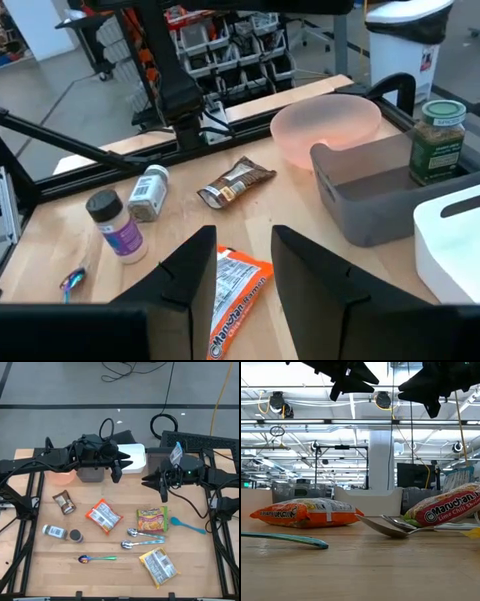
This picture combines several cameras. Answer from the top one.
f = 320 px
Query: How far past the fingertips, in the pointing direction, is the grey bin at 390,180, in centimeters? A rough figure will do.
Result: roughly 34 centimeters
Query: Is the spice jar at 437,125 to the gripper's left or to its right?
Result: right
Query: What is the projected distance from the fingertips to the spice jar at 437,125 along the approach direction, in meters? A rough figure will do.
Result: roughly 0.29 meters
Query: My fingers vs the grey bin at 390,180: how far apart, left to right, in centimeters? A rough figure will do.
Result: 25 centimeters to the right
